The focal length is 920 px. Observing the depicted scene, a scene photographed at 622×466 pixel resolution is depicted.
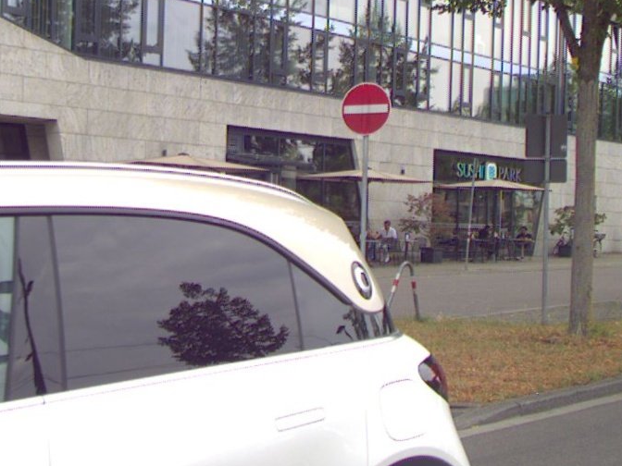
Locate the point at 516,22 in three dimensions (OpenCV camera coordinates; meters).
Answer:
(7.56, -7.67, 36.03)

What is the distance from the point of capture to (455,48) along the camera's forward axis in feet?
110

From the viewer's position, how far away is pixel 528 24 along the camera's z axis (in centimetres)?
3694

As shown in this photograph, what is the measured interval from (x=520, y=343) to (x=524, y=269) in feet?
56.9

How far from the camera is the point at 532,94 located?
37681mm

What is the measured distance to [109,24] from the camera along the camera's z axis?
22.7 meters

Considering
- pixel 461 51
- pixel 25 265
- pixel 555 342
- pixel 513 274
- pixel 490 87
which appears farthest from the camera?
pixel 490 87

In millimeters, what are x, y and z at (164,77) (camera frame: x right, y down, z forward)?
(-3813, -3873, 23272)

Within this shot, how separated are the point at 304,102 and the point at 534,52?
45.4 feet

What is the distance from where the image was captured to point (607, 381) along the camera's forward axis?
9039 millimetres

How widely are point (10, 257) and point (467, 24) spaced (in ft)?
109

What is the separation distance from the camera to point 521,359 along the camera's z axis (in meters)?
9.96

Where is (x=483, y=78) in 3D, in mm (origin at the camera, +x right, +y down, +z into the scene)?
(6608, -5872, 37311)

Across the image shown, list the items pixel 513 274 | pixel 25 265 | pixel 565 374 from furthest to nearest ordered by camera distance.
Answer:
1. pixel 513 274
2. pixel 565 374
3. pixel 25 265

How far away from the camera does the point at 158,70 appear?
2316cm

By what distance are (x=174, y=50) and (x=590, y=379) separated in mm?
21828

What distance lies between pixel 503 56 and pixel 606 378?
28.2 m

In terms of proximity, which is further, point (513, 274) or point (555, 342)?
point (513, 274)

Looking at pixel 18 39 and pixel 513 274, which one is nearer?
pixel 18 39

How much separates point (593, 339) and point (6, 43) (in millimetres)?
14134

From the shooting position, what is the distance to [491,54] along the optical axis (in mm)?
35092

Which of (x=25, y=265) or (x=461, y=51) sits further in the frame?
(x=461, y=51)

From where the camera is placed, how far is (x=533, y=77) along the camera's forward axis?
37.6 meters
